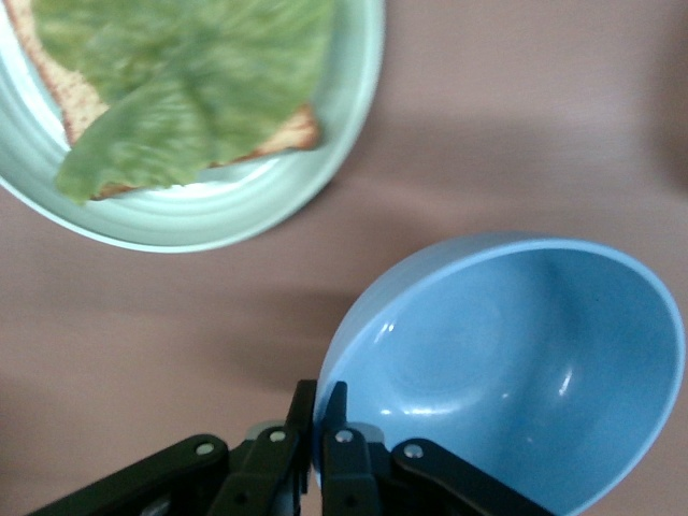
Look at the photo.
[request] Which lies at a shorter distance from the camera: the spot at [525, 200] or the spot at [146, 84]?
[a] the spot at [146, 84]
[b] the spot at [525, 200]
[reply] a
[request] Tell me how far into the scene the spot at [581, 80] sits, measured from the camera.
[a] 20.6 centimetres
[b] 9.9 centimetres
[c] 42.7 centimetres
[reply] a
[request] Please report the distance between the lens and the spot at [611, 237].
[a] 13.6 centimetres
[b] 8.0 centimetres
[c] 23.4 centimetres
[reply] c
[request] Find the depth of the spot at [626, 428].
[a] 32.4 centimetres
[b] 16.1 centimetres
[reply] b
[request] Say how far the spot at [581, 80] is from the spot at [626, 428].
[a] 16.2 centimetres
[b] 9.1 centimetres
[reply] a
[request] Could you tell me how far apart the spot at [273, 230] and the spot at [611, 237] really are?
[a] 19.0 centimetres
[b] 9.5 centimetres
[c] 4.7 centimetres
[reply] a
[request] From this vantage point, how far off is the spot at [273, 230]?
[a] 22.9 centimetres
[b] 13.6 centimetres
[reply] a
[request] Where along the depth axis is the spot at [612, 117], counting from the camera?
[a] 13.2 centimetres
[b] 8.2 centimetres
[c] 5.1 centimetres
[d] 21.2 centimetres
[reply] d
